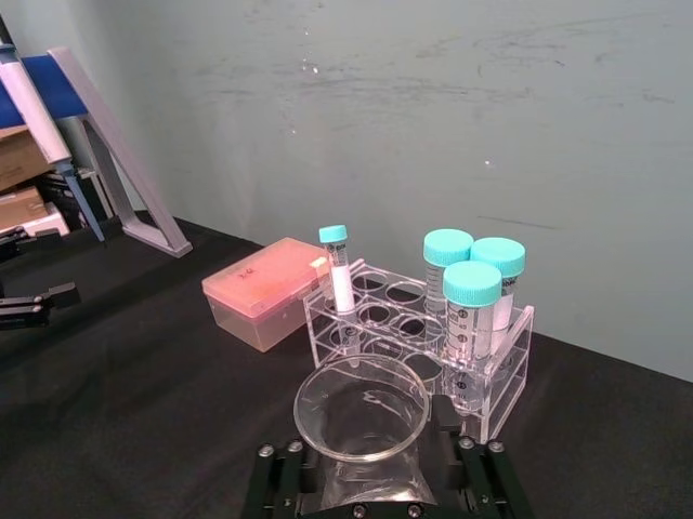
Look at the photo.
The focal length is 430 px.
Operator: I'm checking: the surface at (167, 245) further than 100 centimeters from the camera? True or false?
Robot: False
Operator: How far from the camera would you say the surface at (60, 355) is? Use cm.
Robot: 43.3 centimeters
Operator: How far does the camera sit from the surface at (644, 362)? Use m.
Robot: 0.615 meters
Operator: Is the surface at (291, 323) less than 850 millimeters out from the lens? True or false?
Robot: True
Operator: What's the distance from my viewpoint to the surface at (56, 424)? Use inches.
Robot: 14.0 inches
